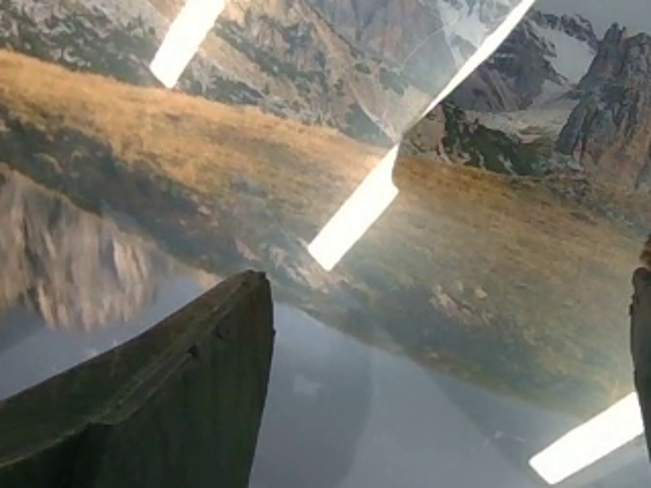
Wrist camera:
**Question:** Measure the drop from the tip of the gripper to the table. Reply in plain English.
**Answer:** The tool tip's height over the table is 2.0 cm.

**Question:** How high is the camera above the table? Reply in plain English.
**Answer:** The camera is 13.7 cm above the table.

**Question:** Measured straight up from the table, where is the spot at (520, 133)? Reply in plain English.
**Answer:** Measured up from the table, the spot at (520, 133) is at 0.0 cm.

